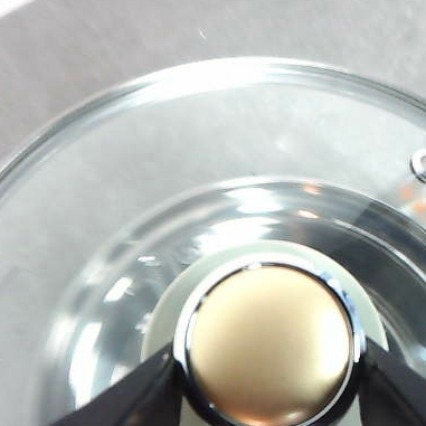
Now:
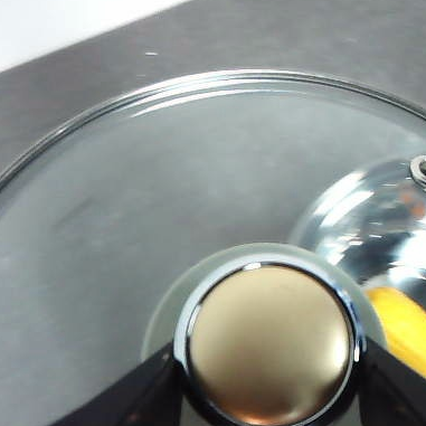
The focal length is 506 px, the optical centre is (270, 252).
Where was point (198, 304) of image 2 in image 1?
moved
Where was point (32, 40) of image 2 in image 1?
out of view
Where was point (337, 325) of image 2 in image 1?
moved
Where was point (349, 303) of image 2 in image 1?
moved
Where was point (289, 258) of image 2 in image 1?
moved
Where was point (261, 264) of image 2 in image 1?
moved
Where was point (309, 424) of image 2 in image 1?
moved
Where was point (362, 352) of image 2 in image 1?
on the gripper
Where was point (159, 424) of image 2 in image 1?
on the gripper
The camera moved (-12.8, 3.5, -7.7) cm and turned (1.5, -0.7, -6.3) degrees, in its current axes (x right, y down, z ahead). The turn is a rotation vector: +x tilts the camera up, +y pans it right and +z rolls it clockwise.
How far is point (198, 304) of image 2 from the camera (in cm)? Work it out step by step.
In image 1: it moved, so can't triangulate
Estimated depth ≈ 11.3 cm
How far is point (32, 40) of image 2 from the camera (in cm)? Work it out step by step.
In image 1: out of view, so can't triangulate
Estimated depth ≈ 51.6 cm
